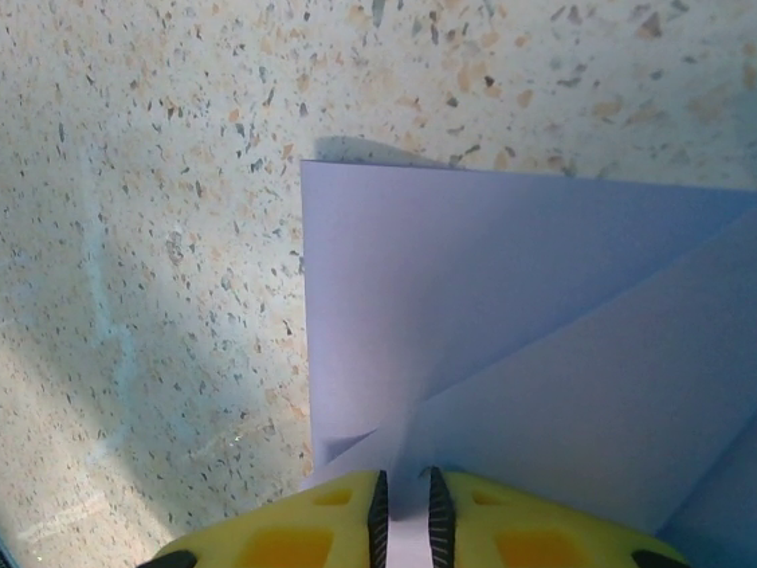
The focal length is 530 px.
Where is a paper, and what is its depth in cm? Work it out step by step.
Location: (569, 341)
Edges: (565, 501), (567, 180)
Size in the image = √((567 − 565)² + (501 − 180)²) = 321 px
True size ≈ 4.6 cm
Depth = focal length × true size / size in the image = 530 × 4.6 / 321 = 7.6 cm
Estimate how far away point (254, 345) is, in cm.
11.9
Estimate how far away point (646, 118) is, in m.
0.061
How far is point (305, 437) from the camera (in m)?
0.115
